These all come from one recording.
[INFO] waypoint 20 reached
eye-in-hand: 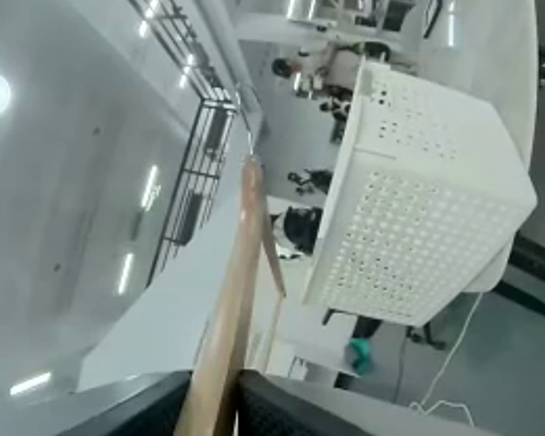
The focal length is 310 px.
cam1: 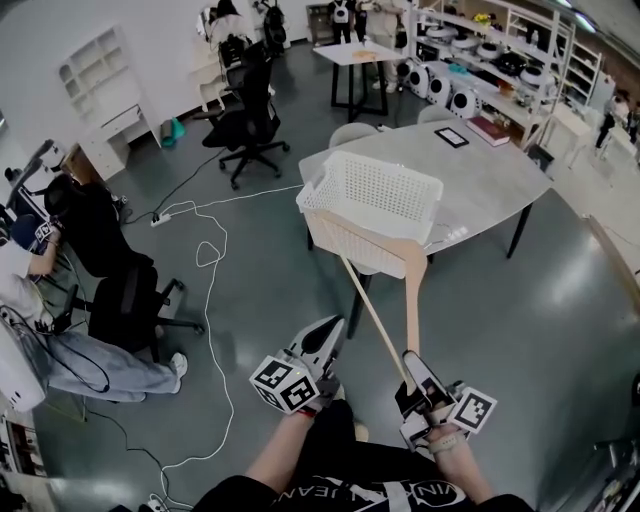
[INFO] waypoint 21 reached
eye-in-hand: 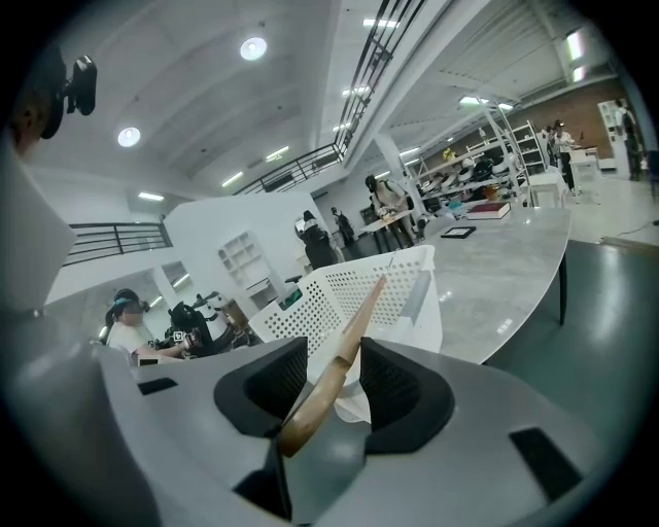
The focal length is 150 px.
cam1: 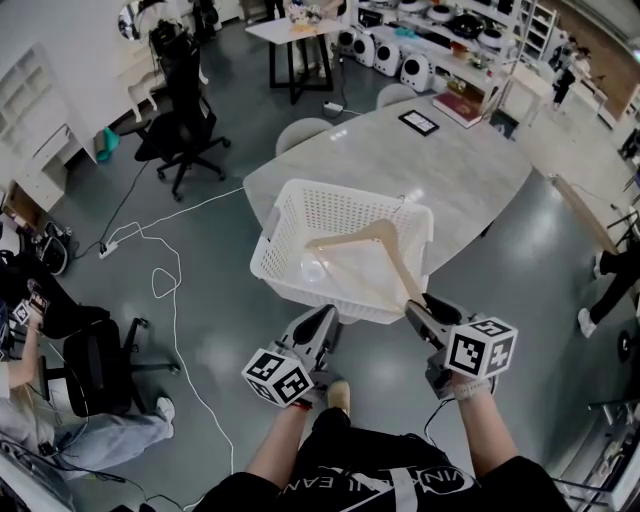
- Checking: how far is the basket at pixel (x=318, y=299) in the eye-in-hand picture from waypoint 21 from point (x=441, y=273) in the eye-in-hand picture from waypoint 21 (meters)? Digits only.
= 0.43
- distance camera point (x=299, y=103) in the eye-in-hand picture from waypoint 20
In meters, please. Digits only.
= 6.11
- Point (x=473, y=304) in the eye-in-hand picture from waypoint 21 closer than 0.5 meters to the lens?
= Yes.
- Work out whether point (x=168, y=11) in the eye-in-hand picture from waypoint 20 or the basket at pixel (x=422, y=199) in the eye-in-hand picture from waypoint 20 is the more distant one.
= point (x=168, y=11) in the eye-in-hand picture from waypoint 20
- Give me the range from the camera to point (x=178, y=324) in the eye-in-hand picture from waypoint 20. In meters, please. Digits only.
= 3.74
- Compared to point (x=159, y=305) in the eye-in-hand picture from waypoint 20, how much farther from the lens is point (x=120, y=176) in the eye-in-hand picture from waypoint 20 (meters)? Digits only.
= 1.67
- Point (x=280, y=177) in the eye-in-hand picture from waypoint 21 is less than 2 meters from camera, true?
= No.
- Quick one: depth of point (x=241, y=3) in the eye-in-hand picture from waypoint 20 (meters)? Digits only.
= 3.64
